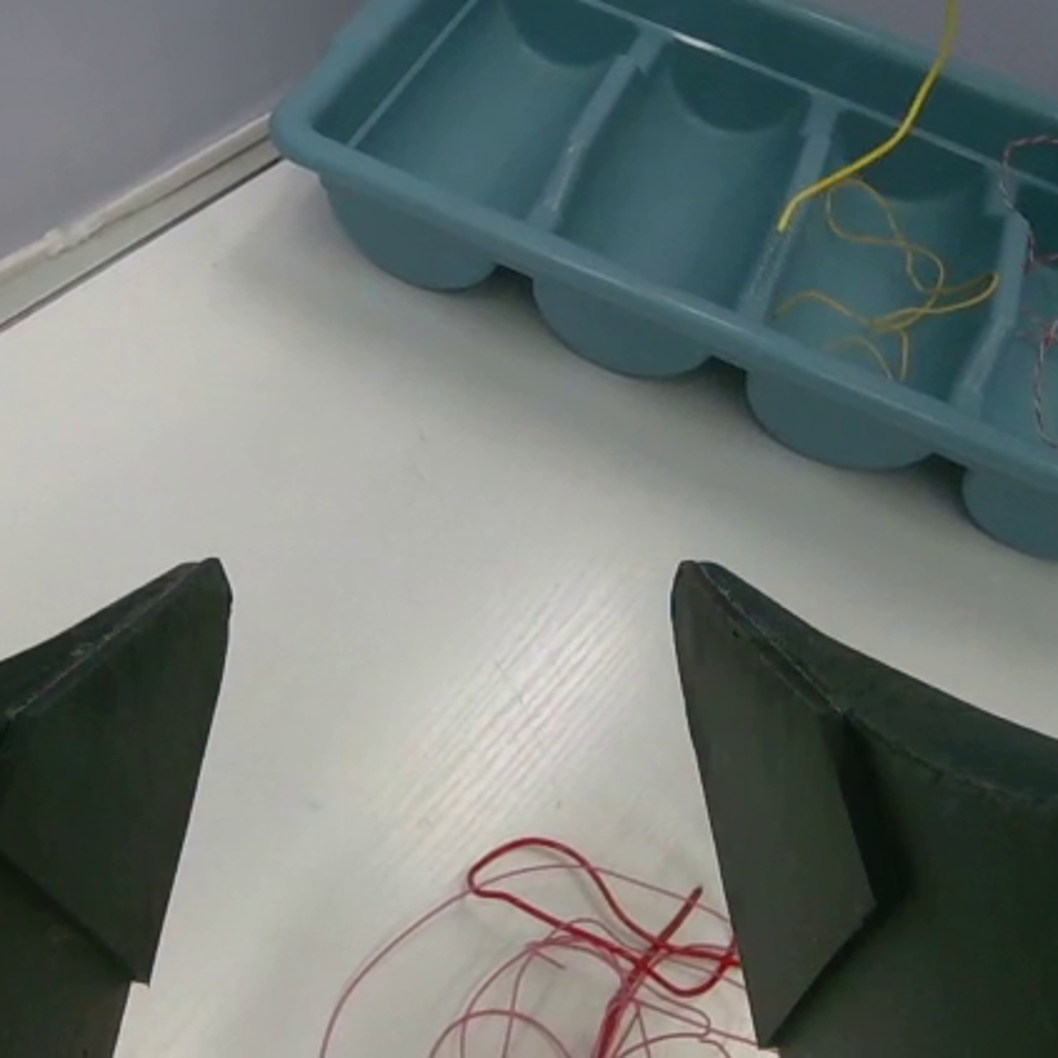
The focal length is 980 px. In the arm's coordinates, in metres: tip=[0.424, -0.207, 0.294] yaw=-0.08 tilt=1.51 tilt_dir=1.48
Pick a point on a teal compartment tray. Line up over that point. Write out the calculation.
Teal compartment tray: pixel (571, 156)
Where the gripper would land: (378, 932)
Offset right in the image ≈ 0.077 m
Offset up in the image ≈ 0.373 m
Image right, in the arm's axes = (cos(yaw), sin(yaw)) = (cos(-0.08), sin(-0.08)) = (0.997, -0.080)
Image up, in the arm's axes = (-sin(yaw), cos(yaw)) = (0.080, 0.997)
Move = offset right * image right + offset up * image up = 0.077 * (0.997, -0.080) + 0.373 * (0.080, 0.997) = (0.107, 0.366) m
Goal = tip + move = (0.424, -0.207) + (0.107, 0.366) = (0.531, 0.159) m
Length of the move = sqrt(0.107^2 + 0.366^2) = 0.381 m
Lined up to begin with (within 0.02 m)? 0.381 >= 0.02, so no
